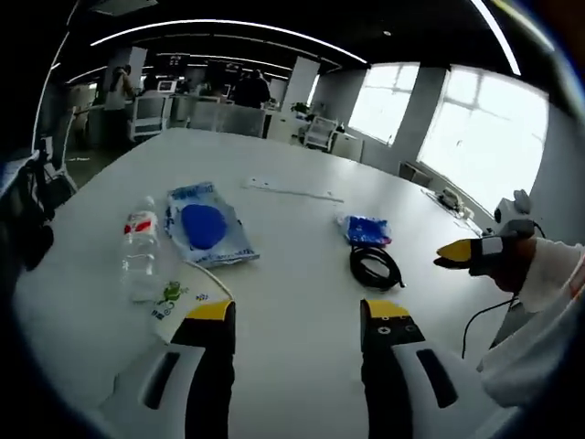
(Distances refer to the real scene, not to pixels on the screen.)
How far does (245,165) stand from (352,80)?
506.5 centimetres

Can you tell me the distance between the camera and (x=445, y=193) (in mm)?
1243

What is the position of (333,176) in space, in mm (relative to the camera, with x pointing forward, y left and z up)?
(749, -139, 163)

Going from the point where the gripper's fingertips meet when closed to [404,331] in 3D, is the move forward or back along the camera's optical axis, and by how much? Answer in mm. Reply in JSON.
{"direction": "back", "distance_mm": 55}

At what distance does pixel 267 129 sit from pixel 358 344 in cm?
316.4

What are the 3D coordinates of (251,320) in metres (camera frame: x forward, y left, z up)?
(0.199, 0.054, -0.121)

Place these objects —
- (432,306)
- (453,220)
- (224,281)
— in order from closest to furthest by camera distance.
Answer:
(224,281) < (432,306) < (453,220)

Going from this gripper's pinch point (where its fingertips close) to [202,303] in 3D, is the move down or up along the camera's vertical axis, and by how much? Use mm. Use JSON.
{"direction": "down", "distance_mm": 26}

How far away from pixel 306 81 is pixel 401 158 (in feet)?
12.855

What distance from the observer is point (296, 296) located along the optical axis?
248mm

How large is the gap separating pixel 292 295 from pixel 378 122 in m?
3.887

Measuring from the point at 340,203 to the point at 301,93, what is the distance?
5595 millimetres

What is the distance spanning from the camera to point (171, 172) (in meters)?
0.418

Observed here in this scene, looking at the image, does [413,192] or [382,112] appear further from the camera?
[382,112]

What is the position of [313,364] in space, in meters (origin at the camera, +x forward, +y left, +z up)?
(0.170, -0.018, -0.165)

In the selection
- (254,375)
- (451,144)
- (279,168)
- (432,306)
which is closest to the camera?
(254,375)

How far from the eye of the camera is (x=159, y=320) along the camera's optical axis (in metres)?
0.113

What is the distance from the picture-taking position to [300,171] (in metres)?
0.673

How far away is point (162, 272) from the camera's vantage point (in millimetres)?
203

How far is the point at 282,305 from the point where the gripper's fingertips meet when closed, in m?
0.124

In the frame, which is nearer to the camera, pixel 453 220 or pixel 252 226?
pixel 252 226

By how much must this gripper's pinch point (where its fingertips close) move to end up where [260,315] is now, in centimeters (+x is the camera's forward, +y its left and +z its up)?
(8.4, 4.3, -6.7)

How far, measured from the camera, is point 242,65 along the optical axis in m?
2.396

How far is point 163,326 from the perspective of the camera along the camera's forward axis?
111 mm

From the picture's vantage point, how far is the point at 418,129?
2.306m

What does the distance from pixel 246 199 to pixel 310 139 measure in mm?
3038

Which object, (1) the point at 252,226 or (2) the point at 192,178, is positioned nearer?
(1) the point at 252,226
